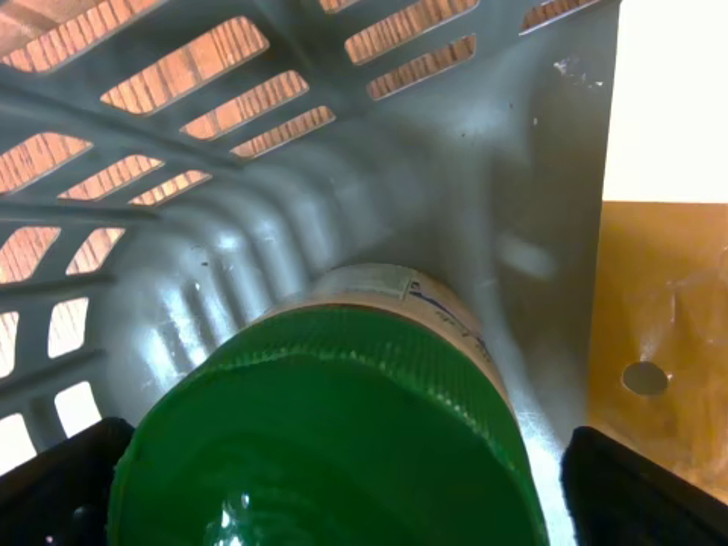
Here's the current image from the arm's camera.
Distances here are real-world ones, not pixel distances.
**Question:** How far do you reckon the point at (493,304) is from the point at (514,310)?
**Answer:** Estimated: 0.6 centimeters.

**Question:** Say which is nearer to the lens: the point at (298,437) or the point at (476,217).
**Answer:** It's the point at (298,437).

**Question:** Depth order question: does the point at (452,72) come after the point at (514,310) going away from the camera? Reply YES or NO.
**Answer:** NO

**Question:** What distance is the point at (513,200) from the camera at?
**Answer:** 14.0 centimeters from the camera.

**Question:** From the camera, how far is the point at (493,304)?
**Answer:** Maybe 14.5 centimeters.

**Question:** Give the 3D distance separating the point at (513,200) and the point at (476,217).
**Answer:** Looks like 1.1 centimeters.

